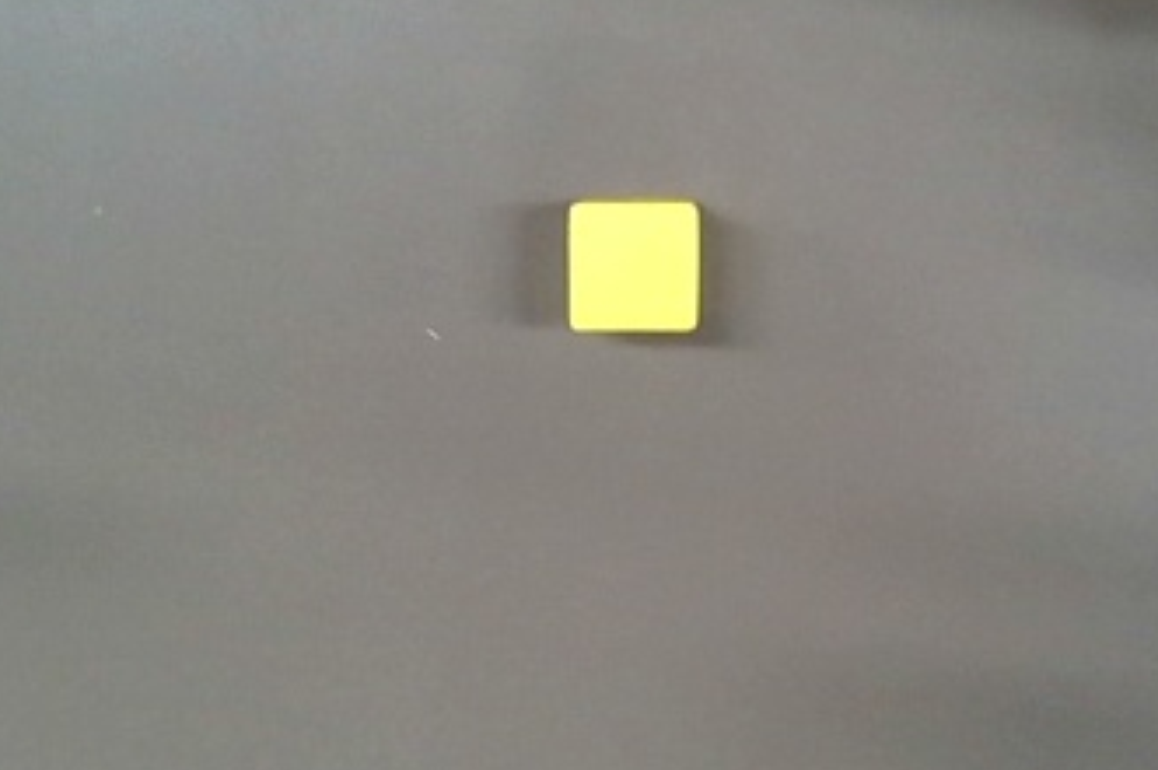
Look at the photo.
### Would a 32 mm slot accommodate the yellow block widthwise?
Nope.

